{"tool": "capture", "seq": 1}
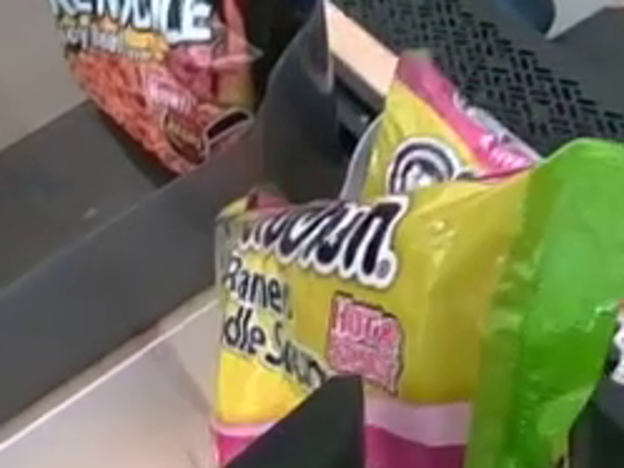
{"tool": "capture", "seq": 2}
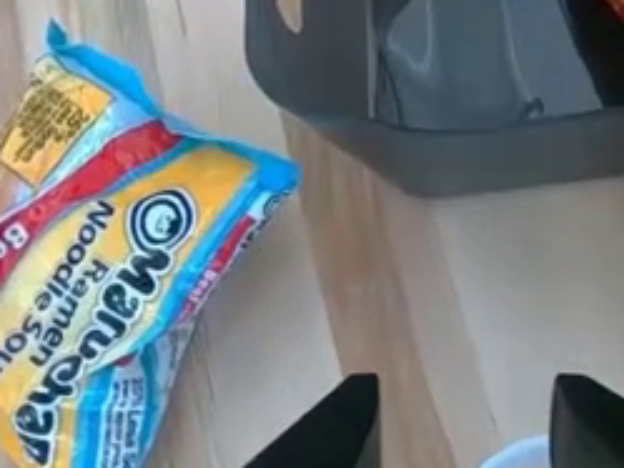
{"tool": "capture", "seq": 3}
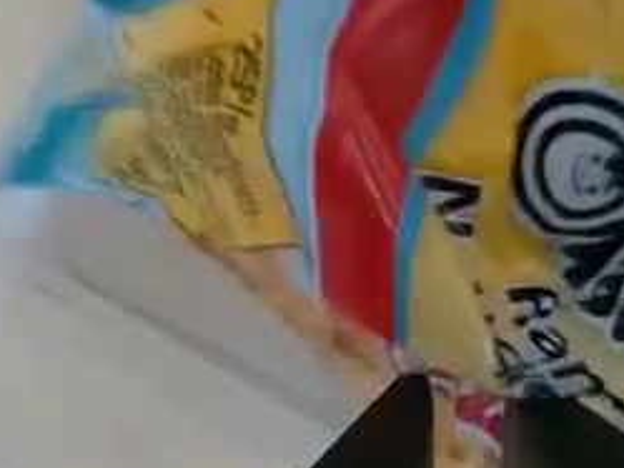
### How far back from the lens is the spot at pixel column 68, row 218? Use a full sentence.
From the viewpoint of this photo, the spot at pixel column 68, row 218 is 20.0cm away.

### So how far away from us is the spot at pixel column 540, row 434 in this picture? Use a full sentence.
Along the camera's viewing axis, the spot at pixel column 540, row 434 is 8.3cm out.

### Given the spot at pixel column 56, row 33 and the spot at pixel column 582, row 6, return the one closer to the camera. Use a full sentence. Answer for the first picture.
Comparing the spot at pixel column 56, row 33 with the spot at pixel column 582, row 6, the nearer to the camera is the spot at pixel column 56, row 33.

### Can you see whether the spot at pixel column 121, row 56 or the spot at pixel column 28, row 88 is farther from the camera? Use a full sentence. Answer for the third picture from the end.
Given the spot at pixel column 121, row 56 and the spot at pixel column 28, row 88, the farther one from the lens is the spot at pixel column 28, row 88.

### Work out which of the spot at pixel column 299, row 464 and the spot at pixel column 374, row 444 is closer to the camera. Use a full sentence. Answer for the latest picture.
Checking the spot at pixel column 299, row 464 against the spot at pixel column 374, row 444, the one with less depth is the spot at pixel column 374, row 444.

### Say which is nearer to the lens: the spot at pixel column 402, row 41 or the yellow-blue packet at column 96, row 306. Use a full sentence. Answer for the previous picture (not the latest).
From the camera's viewpoint, the closer of the spot at pixel column 402, row 41 and the yellow-blue packet at column 96, row 306 is the yellow-blue packet at column 96, row 306.

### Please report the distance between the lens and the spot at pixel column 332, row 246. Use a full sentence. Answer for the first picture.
The scene depth at the spot at pixel column 332, row 246 is 13.9cm.

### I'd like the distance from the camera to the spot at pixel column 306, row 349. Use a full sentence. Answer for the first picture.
The range from the camera to the spot at pixel column 306, row 349 is 14.5cm.

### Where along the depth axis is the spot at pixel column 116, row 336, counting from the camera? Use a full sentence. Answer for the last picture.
The distance between the lens and the spot at pixel column 116, row 336 is 21.1cm.

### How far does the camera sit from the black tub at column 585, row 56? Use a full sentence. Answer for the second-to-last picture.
The black tub at column 585, row 56 appears at a camera distance of 26.1cm.

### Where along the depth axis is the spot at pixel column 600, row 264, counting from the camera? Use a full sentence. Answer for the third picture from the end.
The spot at pixel column 600, row 264 sits 9.3cm from the camera.

